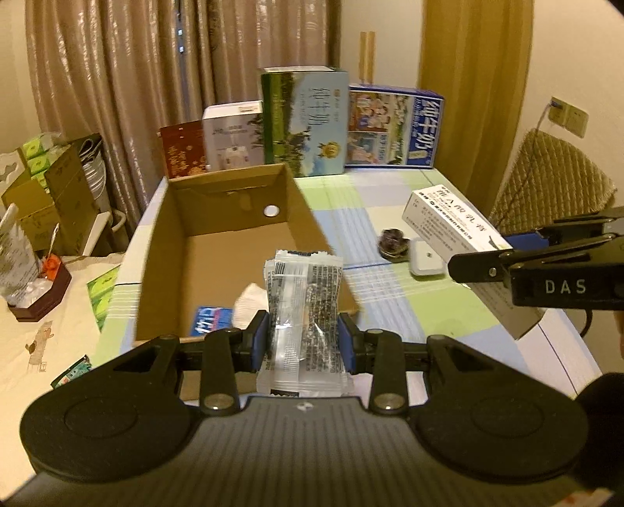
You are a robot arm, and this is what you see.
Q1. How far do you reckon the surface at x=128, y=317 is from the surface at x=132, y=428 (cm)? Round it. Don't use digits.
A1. forty-three centimetres

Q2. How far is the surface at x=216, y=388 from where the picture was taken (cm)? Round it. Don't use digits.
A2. seven centimetres

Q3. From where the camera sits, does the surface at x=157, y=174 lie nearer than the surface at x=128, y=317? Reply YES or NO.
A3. NO

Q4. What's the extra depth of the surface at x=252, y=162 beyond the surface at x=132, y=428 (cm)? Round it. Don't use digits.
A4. sixty-three centimetres

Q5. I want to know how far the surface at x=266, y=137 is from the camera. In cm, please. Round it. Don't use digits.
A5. sixty-four centimetres

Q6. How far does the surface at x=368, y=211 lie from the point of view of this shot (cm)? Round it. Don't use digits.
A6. sixty-two centimetres

